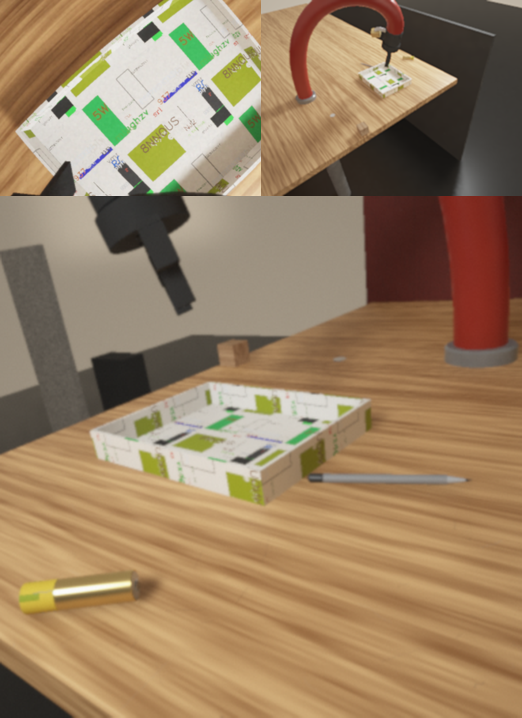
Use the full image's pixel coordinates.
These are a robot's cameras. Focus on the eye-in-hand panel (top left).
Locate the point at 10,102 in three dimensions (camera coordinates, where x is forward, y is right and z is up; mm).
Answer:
(253, -120, -3)

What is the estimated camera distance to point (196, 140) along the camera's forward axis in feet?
0.82

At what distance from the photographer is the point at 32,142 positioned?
22.8cm

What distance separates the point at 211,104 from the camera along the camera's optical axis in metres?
0.25

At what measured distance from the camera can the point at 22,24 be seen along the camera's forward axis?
10.06 inches

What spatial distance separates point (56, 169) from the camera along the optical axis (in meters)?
0.23

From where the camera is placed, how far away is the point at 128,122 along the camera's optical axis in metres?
0.25

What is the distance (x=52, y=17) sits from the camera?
25.6 centimetres

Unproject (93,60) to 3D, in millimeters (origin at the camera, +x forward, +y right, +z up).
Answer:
(225, -31, 31)

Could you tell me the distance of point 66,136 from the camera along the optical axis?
249 millimetres
